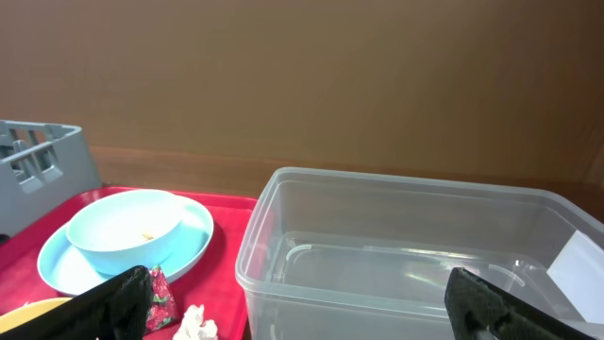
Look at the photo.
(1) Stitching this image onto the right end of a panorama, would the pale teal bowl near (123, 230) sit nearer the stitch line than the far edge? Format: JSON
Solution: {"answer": "yes"}
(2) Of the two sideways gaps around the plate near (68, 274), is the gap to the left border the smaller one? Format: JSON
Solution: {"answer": "yes"}
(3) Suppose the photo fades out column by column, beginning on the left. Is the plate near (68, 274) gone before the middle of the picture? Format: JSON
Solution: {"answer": "yes"}
